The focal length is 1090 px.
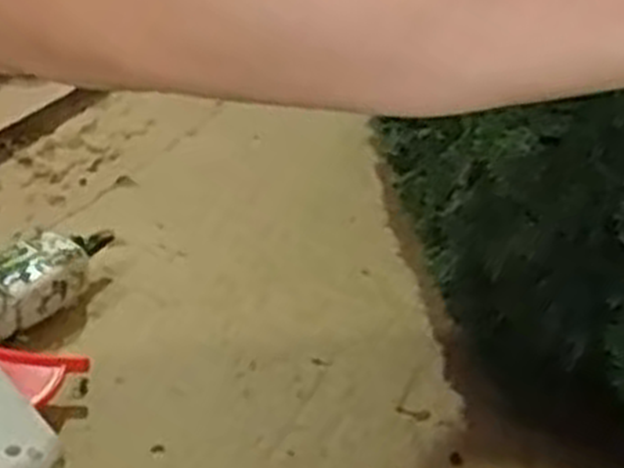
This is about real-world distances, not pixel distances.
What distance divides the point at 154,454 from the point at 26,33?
17.5cm

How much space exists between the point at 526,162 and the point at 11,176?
28.2 cm

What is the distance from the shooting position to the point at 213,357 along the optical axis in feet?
1.406

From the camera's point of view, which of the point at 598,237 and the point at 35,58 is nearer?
the point at 35,58

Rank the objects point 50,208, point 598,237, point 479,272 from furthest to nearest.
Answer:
1. point 50,208
2. point 479,272
3. point 598,237

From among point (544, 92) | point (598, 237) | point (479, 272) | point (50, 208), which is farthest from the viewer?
point (50, 208)

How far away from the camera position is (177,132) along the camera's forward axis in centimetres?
60.0

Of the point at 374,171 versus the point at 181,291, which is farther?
the point at 374,171

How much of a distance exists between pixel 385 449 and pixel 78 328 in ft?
0.450

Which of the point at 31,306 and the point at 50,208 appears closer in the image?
the point at 31,306

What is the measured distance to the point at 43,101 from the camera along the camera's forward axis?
62.4 cm

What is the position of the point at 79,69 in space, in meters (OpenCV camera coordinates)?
(-0.056, -0.040, 0.261)

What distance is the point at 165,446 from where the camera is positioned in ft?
1.246

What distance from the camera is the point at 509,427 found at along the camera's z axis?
0.403 m

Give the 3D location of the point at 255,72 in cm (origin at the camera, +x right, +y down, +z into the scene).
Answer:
(-1.3, -3.7, 25.0)

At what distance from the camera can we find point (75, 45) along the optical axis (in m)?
0.253

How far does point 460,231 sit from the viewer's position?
42.3cm

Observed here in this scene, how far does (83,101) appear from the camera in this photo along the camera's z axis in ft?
2.021

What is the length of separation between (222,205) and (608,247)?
8.94 inches

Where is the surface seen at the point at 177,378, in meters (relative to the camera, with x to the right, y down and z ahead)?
(-0.052, 0.056, 0.417)

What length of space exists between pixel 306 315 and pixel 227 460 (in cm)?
9.6

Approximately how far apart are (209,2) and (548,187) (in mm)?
165

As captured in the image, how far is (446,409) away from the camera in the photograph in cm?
41.0
